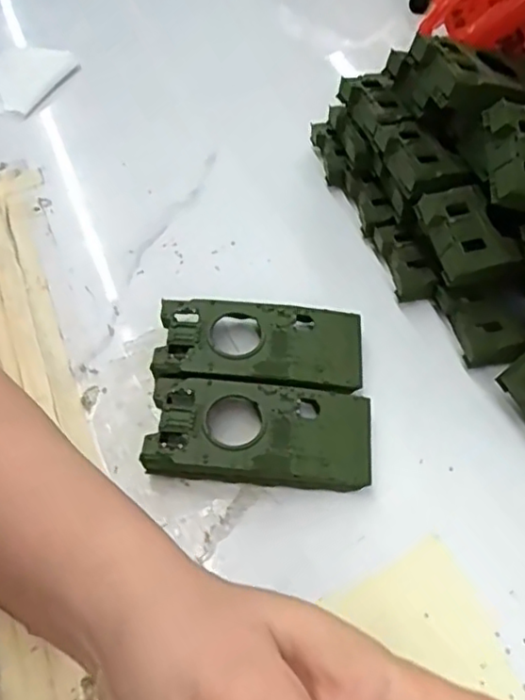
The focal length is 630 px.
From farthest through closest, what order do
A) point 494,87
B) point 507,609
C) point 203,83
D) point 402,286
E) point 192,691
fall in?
1. point 203,83
2. point 402,286
3. point 494,87
4. point 507,609
5. point 192,691

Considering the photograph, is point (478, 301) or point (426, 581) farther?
point (478, 301)

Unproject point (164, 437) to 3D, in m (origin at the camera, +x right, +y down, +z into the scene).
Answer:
(-0.046, 0.041, 0.294)

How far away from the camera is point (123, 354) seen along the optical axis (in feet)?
1.124

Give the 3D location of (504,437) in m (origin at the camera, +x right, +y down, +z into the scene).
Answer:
(0.118, 0.043, 0.311)

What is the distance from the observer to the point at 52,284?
14.39 inches

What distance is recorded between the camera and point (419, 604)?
0.272 m

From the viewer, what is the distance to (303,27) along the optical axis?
0.619m

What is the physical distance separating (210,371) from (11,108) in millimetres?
275

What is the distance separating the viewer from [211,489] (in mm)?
301

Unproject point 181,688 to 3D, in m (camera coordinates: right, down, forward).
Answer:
(-0.019, 0.077, 0.145)

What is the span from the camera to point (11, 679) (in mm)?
258

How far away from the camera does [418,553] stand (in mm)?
284

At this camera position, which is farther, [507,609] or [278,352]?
[278,352]

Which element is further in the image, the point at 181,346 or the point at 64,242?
the point at 64,242

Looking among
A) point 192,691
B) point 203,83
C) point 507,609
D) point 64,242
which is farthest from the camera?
point 203,83

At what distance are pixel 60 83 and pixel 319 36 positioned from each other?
0.958ft

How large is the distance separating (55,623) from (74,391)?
15.1 centimetres

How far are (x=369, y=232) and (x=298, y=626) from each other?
0.255 m

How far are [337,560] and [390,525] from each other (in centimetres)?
2.9

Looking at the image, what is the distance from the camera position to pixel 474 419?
1.034ft

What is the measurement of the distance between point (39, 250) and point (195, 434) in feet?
0.542

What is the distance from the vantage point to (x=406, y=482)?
0.299 metres
